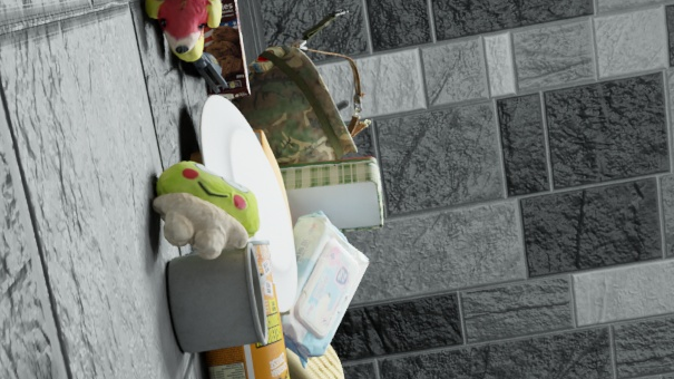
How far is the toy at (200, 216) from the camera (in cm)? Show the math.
Edges: (153, 208), (258, 208)
Real size: about 8.4 cm
Size in the image = 258 - 153 = 105 px
Focal length: about 1020 px
Distance = focal length * real size / size in the image = 1020 * 8.4 / 105 = 81.6 cm
